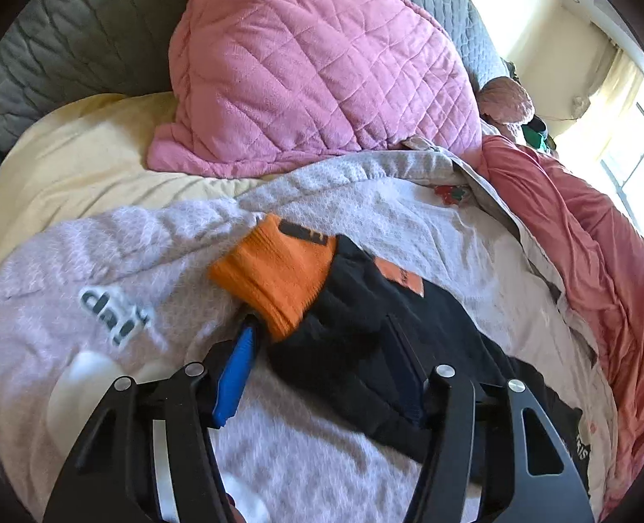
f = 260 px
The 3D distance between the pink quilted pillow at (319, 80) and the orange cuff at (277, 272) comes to 0.205 m.
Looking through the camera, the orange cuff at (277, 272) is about 0.120 m away.
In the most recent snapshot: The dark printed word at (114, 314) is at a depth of 0.085 m.
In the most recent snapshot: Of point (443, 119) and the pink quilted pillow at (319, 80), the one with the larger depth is point (443, 119).
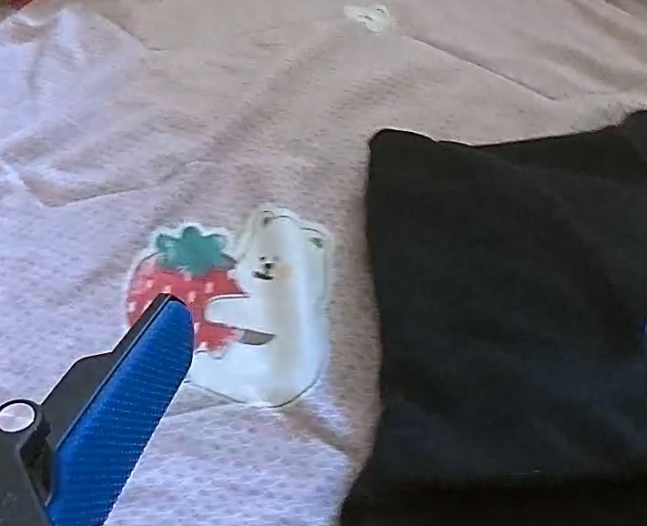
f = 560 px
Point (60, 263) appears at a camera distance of 0.225 m.
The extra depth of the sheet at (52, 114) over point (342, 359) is 0.070 m.
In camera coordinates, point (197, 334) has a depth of 0.212 m.
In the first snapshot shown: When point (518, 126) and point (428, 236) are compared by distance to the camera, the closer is point (428, 236).
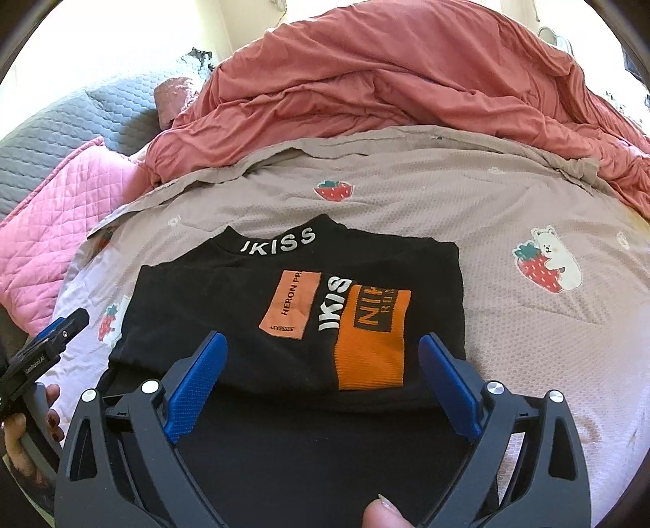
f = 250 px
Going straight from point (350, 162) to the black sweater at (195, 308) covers 0.337 m.
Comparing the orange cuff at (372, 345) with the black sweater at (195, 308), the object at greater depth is the black sweater.
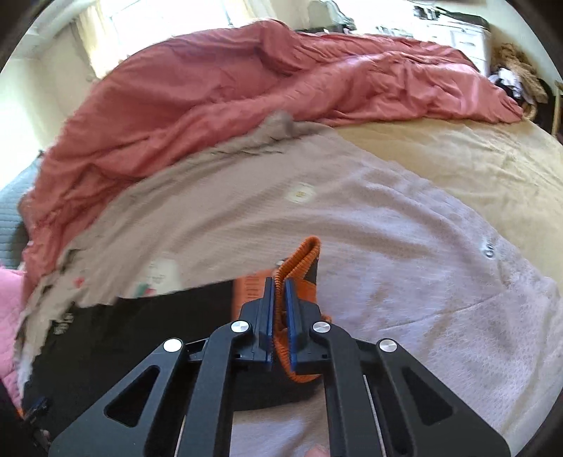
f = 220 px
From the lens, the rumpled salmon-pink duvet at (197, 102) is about 0.441 m away.
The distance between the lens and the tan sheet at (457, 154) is 0.229 m.
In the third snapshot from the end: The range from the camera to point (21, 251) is 0.227 m.
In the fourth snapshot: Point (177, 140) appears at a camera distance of 0.405 m.
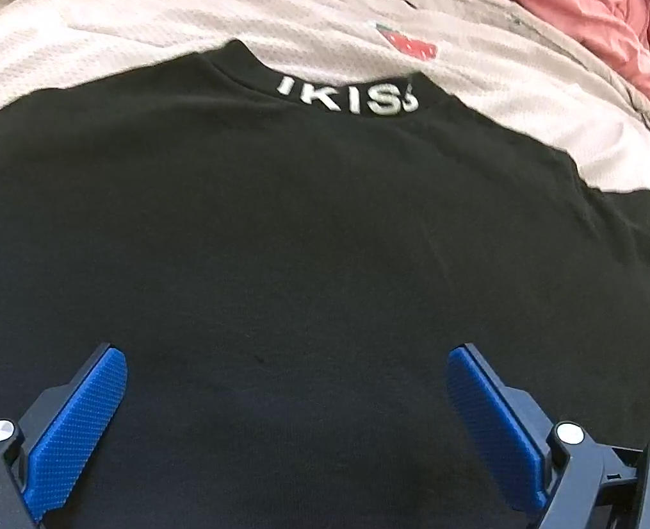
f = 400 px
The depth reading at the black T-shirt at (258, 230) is 0.152 m.
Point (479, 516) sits 0.107 m from the camera.
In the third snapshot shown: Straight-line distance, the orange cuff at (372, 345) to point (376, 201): 0.198 m.
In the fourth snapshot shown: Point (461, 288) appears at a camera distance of 0.125 m.
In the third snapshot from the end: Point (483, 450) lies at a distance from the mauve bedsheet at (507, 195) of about 0.359 m.
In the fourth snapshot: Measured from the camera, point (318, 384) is 0.123 m away.
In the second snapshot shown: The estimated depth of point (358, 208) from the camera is 0.250 m.
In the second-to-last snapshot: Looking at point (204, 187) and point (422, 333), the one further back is point (204, 187).
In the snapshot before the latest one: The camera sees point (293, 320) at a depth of 0.083 m.
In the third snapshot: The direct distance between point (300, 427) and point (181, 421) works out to 0.110 m.
